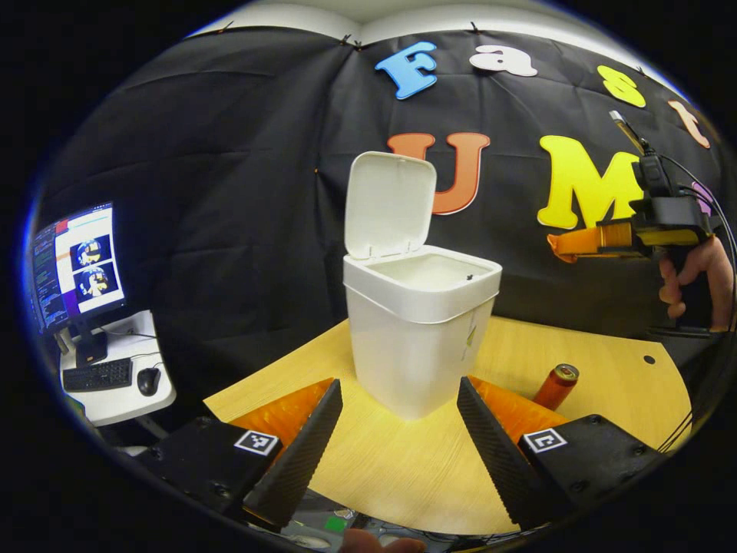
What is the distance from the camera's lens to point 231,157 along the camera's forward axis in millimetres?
629

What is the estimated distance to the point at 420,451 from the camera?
0.939 ft

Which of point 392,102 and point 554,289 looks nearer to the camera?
point 554,289

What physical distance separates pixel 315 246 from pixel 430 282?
56.4 cm

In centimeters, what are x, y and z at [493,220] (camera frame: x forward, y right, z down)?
(60.1, 34.1, -18.2)

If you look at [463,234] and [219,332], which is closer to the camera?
[463,234]

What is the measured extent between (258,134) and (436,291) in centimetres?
83.2

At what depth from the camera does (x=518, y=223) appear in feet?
1.84

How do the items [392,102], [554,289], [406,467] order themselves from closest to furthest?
[406,467] → [554,289] → [392,102]

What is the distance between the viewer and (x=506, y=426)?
74mm

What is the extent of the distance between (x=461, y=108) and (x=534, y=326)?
2.717 feet

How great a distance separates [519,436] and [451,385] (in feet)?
1.15

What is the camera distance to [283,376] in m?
0.47

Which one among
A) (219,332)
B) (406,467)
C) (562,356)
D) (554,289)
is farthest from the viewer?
(219,332)

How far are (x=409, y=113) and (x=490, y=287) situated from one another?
72.1 centimetres

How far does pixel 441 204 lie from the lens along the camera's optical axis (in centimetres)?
68.0

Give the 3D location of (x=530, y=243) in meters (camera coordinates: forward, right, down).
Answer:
(0.557, 0.438, -0.108)

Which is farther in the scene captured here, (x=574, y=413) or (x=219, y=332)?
(x=219, y=332)

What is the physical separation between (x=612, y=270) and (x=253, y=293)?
3.879 feet

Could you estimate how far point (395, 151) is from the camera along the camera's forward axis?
2.308 ft

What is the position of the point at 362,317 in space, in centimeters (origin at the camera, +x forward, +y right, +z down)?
(37.2, -1.0, 7.1)

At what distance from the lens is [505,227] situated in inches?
23.12

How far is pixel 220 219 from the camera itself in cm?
69.3
